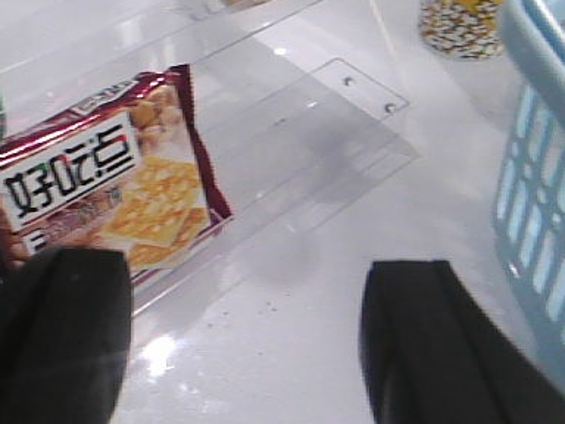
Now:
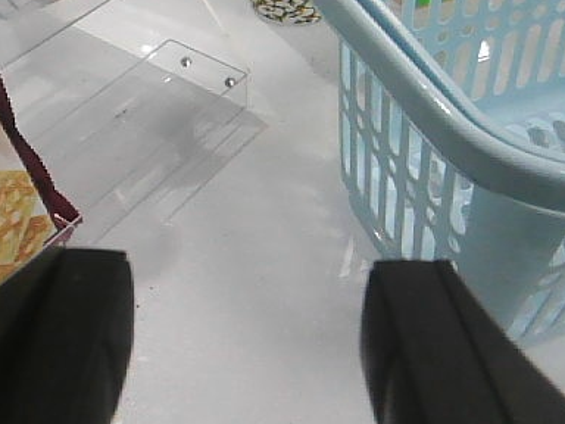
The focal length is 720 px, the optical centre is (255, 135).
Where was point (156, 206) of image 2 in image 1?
[304, 217]
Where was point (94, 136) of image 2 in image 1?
[253, 139]
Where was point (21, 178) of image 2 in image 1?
[191, 171]
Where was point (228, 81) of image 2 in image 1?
[388, 107]
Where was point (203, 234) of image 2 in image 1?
[346, 253]
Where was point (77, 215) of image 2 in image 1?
[230, 214]
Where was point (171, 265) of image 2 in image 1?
[311, 277]
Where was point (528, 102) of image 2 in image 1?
out of view
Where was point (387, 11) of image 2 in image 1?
out of view
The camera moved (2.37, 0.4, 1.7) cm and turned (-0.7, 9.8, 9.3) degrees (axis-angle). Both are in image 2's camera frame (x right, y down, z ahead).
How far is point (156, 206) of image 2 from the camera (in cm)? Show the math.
In image 1: (304, 217)
Lens distortion: small
With the camera's turn undone = (304, 217) rotated by (0.7, -9.8, -9.3) degrees = (193, 209)
Disparity in x = 193 - 156 = 37 px
Pixels from centre = 193 - 255 = -62 px
Depth = (focal length × move right - pixels from centre × move ahead) / disparity = (720 × 2.37 - (-62) × 1.7) / 37 = (1706.4 - (-105.4)) / 37 = 1811.8 / 37 = 49.0 cm
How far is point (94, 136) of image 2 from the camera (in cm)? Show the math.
In image 1: (253, 139)
Lens distortion: small
With the camera's turn undone = (253, 139) rotated by (0.7, -9.8, -9.3) degrees = (129, 141)
Disparity in x = 129 - 94 = 35 px
Pixels from centre = 129 - 255 = -126 px
Depth = (focal length × move right - pixels from centre × move ahead) / disparity = (720 × 2.37 - (-126) × 1.7) / 35 = (1706.4 - (-214.2)) / 35 = 1920.6 / 35 = 54.9 cm
